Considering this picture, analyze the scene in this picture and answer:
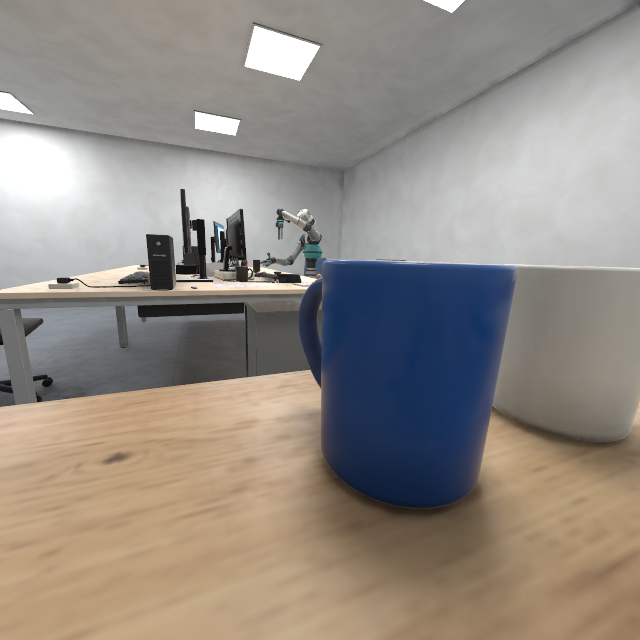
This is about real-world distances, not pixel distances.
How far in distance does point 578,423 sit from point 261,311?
152.8 cm

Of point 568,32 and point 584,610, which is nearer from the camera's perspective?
point 584,610

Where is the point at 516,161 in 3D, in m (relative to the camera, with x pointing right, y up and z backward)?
(1.926, 1.553, -2.910)

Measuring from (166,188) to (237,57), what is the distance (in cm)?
302.2

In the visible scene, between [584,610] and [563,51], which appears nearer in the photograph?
[584,610]

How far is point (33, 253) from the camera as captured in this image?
464.9cm

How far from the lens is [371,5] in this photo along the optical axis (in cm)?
215.9

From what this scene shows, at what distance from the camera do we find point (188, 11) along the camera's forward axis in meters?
2.262

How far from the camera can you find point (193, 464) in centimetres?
13.9

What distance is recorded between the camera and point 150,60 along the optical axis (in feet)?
9.359

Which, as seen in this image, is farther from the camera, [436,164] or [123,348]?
[436,164]

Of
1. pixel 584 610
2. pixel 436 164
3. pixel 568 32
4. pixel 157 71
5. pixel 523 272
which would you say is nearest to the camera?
pixel 584 610

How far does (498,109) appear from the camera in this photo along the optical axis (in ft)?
10.018

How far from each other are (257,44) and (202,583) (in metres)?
3.537

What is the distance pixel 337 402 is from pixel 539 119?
3747 millimetres

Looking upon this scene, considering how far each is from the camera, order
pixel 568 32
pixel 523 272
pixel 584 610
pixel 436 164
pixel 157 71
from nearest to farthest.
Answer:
pixel 584 610, pixel 523 272, pixel 568 32, pixel 157 71, pixel 436 164

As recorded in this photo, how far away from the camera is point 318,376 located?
181 mm

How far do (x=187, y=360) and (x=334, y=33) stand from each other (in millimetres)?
2980

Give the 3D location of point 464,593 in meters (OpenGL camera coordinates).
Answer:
(0.043, -0.082, -0.089)

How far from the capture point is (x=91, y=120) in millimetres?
4206

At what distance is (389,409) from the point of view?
0.108 meters

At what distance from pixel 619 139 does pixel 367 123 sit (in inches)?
108.92

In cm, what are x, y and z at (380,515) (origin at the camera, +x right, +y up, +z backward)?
(2.3, -7.5, -11.5)
